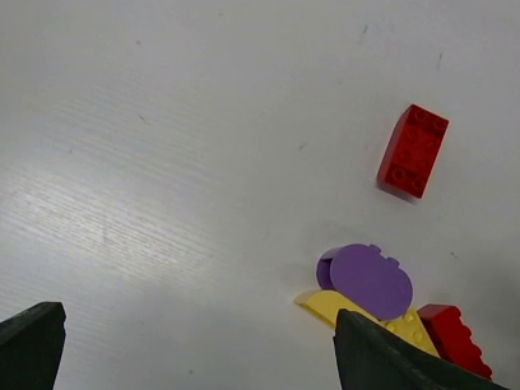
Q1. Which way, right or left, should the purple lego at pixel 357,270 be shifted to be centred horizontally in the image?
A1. left

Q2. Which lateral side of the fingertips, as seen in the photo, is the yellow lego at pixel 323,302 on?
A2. right

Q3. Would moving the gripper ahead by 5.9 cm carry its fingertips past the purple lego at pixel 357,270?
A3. no

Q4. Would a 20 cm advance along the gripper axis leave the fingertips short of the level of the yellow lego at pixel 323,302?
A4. no

